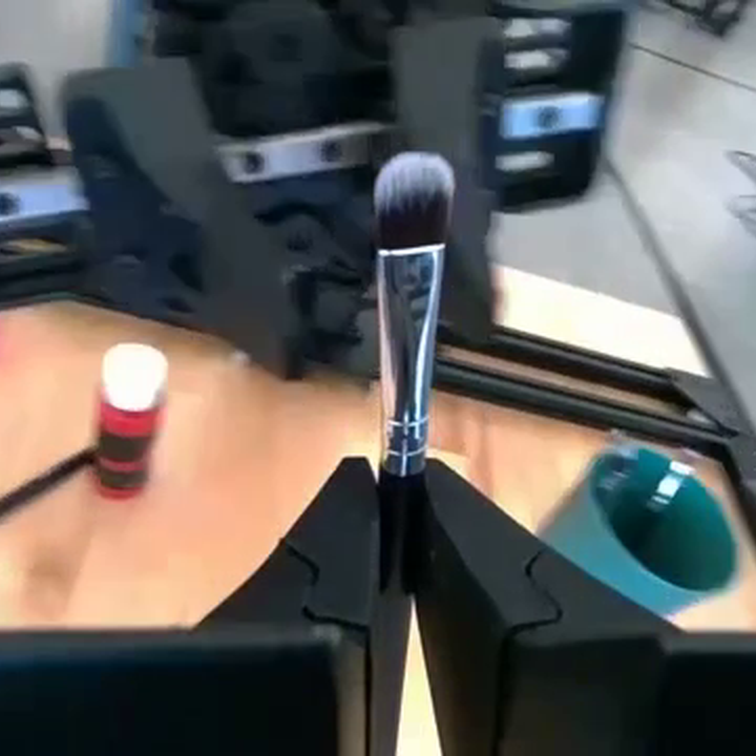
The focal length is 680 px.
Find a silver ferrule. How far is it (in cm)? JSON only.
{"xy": [408, 265], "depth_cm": 8.5}
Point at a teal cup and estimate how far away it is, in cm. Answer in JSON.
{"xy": [687, 553], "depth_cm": 35.6}
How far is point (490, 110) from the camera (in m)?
0.165
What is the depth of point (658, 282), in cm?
257.5
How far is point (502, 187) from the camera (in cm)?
20.0
